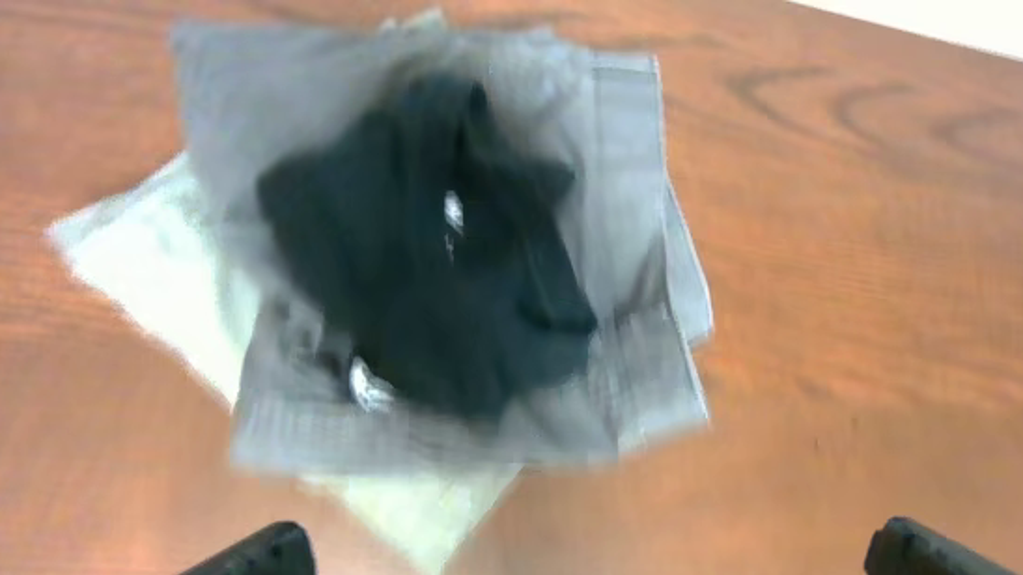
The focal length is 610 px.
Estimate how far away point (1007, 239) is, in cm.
52.5
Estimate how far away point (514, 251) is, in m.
0.311
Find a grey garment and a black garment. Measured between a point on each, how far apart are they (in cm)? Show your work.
Grey garment: at (279, 83), depth ≈ 30.7 cm
Black garment: at (469, 320), depth ≈ 29.6 cm
Offset across the image ≈ 15.7 cm
Depth offset = 30.7 − 29.6 = 1.1 cm
Straight-line distance = √(offset across the image² + depth offset²) = √(15.7² + 1.1²) = 15.7 cm
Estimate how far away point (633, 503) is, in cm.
39.0
